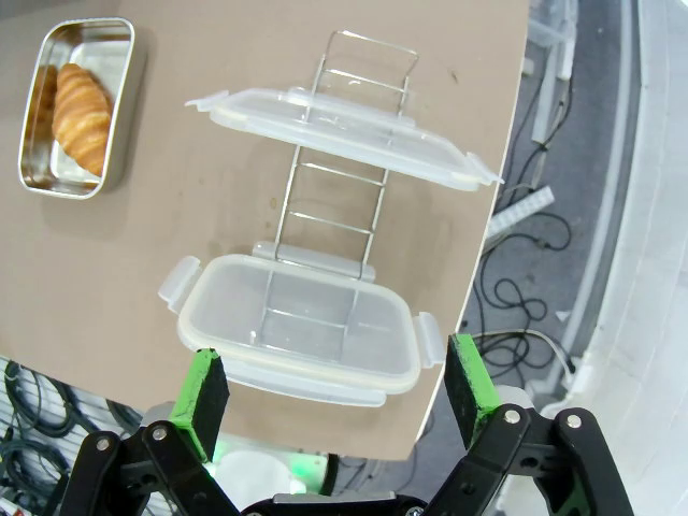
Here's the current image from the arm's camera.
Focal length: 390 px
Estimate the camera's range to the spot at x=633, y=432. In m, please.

0.99 m.

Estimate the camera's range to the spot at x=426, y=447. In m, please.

1.51 m.

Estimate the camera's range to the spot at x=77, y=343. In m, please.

0.41 m.

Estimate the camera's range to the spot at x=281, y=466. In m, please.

0.60 m.

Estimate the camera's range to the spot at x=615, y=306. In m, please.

1.26 m.

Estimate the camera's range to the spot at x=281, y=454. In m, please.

0.60 m.

